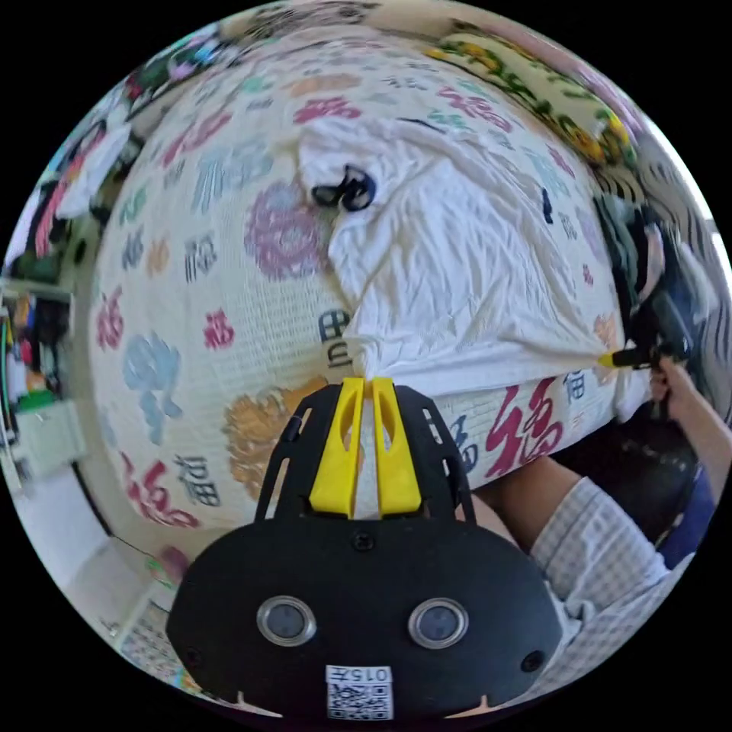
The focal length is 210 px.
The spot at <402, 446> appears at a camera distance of 3.1 inches.
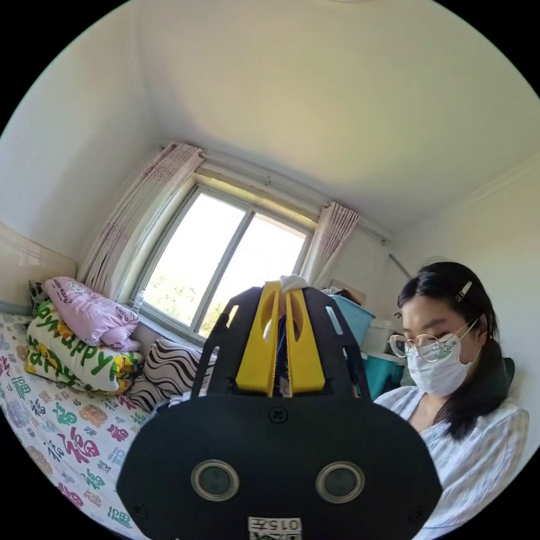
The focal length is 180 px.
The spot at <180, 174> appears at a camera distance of 76.4 inches.
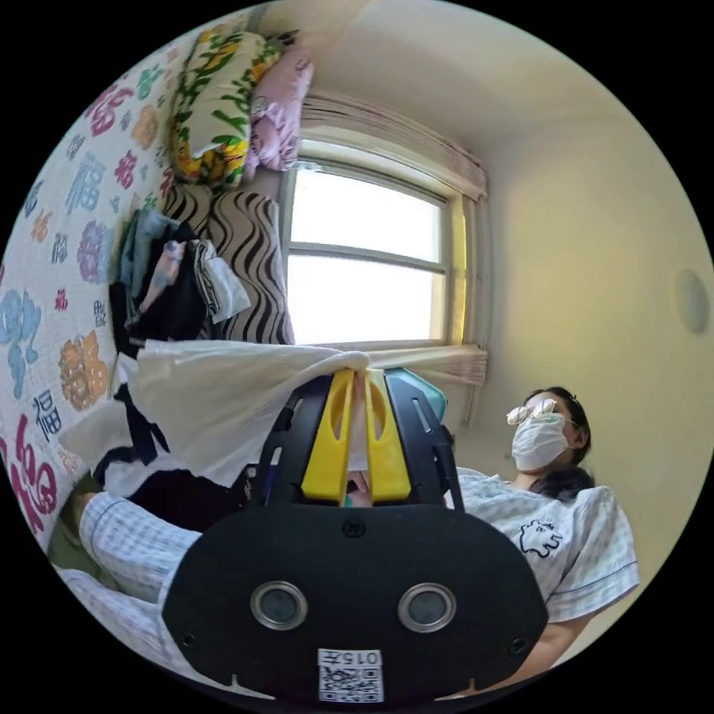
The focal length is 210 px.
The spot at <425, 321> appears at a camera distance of 84.0 inches.
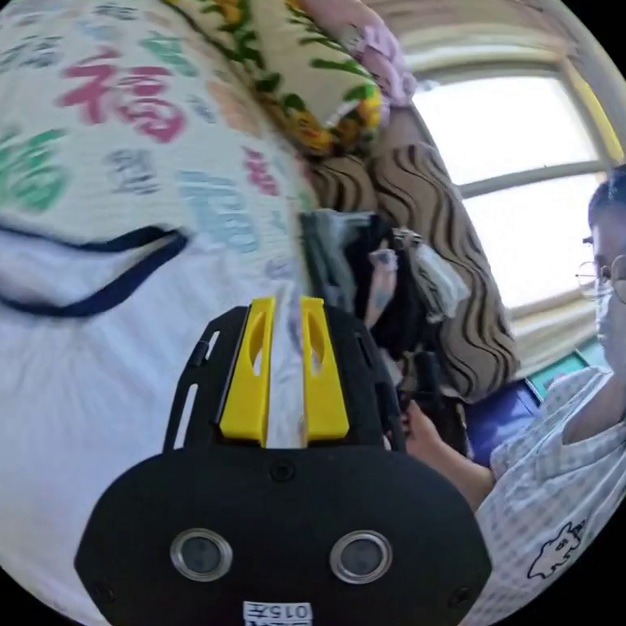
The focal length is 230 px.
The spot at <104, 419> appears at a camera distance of 4.7 inches.
